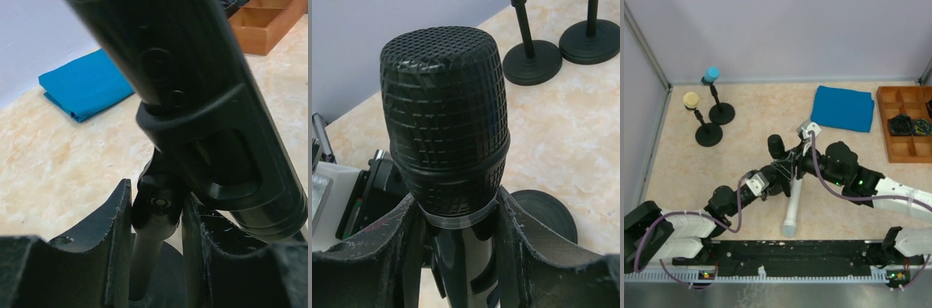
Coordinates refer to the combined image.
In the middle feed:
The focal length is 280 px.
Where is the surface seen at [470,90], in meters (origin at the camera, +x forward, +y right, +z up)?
(0.084, 0.001, 0.019)

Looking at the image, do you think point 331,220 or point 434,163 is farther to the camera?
point 331,220

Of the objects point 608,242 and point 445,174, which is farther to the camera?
point 608,242

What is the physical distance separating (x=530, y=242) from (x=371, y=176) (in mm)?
142

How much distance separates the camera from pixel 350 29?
22.82 inches

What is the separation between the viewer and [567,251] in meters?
0.069

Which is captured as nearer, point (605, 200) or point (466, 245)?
point (466, 245)

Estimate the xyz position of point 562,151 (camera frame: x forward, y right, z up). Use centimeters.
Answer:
(41.7, 14.6, 0.3)

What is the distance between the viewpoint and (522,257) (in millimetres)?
70

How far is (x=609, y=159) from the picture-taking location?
1.276 feet

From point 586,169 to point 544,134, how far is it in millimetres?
86

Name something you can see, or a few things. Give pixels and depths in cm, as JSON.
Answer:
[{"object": "black microphone", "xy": [443, 110], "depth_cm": 8.4}]

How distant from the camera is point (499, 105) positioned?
0.095 m

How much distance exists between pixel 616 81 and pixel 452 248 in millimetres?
448

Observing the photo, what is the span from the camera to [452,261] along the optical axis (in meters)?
0.128

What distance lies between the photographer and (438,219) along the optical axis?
0.114 meters

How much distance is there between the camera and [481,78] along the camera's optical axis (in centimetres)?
8.5
